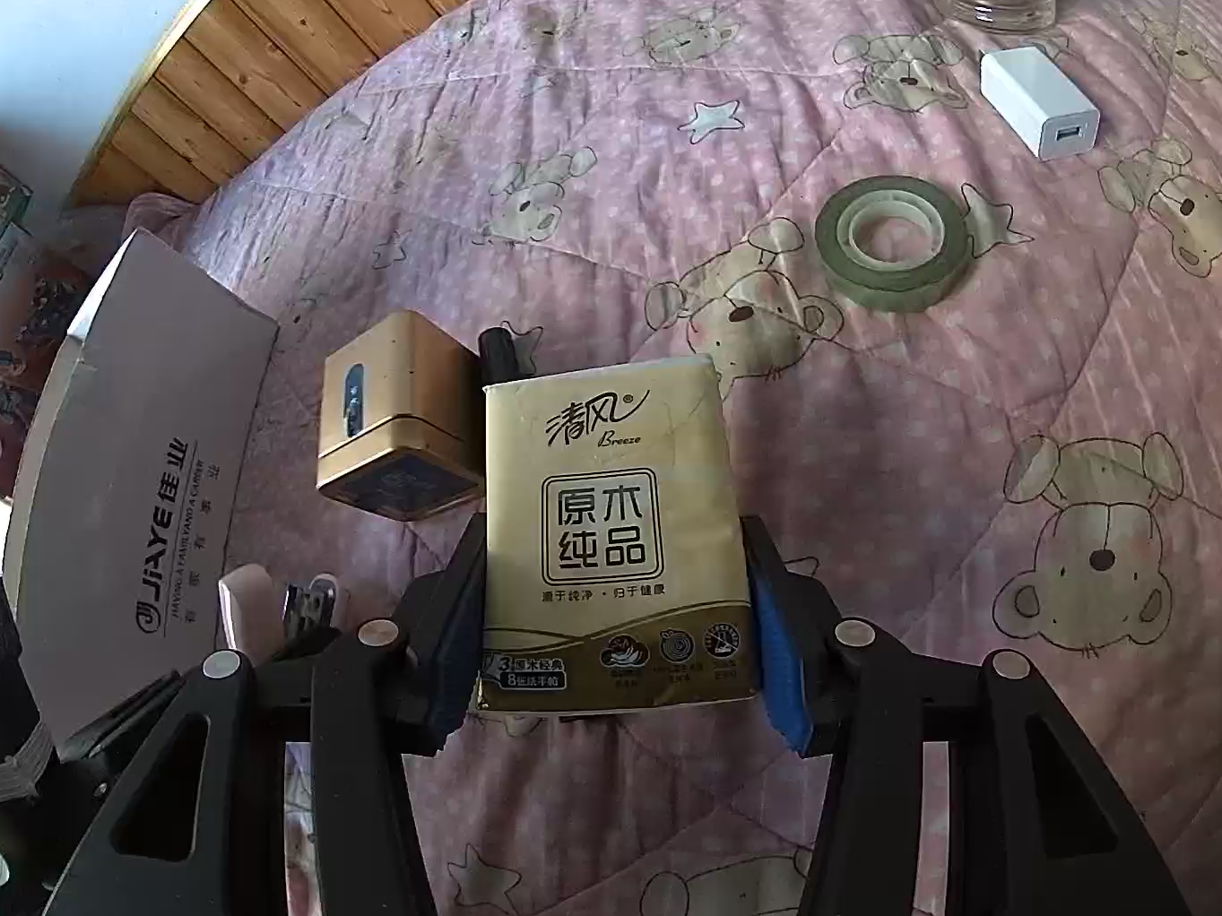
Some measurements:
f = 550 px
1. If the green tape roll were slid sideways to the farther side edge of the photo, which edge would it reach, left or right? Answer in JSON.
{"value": "left"}
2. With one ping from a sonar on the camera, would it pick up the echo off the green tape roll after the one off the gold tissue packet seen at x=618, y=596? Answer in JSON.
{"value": "yes"}
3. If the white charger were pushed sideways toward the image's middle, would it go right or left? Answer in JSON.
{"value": "left"}
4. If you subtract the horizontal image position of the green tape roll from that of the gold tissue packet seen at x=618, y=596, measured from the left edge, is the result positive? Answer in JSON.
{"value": "no"}
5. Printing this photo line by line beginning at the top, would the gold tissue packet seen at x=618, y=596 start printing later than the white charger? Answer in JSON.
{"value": "yes"}
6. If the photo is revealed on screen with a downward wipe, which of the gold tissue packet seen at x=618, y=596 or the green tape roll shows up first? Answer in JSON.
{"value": "the green tape roll"}
